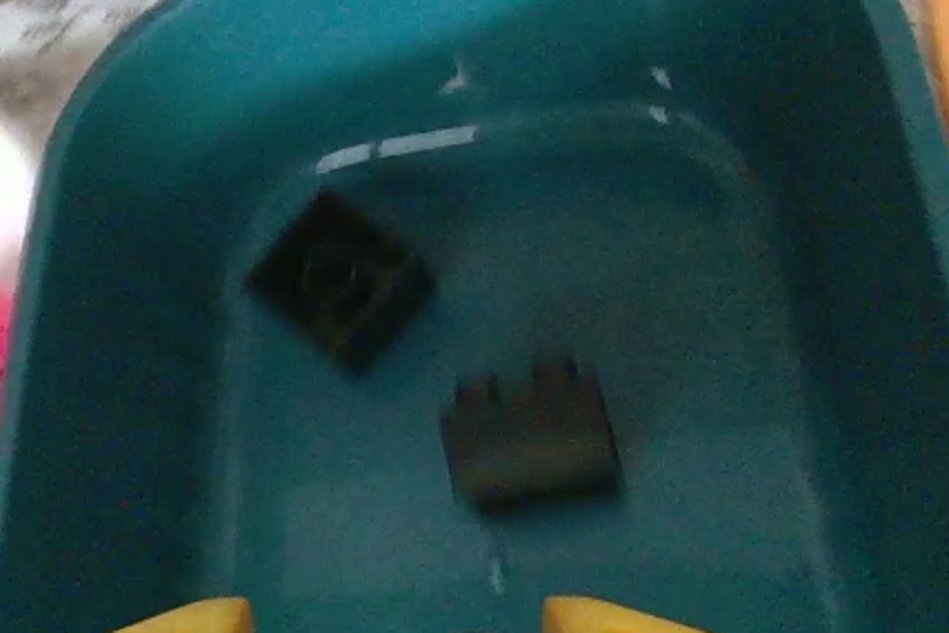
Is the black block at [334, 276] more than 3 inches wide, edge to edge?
no
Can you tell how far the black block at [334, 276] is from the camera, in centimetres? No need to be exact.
It's 20 centimetres away.
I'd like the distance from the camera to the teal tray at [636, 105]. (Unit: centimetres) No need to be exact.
It's 21 centimetres away.
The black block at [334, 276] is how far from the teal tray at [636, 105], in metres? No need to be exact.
Somewhere around 0.08 metres.
